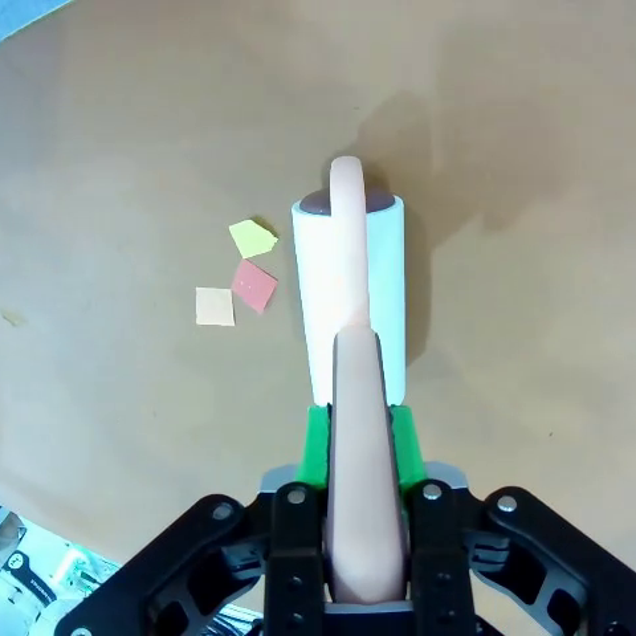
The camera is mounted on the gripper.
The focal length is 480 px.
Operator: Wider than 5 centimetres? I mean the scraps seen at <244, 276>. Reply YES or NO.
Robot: NO
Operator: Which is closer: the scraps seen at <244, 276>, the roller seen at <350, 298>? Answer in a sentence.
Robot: Comparing the scraps seen at <244, 276> with the roller seen at <350, 298>, the nearer to the camera is the roller.
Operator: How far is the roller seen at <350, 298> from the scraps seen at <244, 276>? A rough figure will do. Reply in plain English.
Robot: Straight-line distance, the roller seen at <350, 298> to the scraps seen at <244, 276>: 10 centimetres.
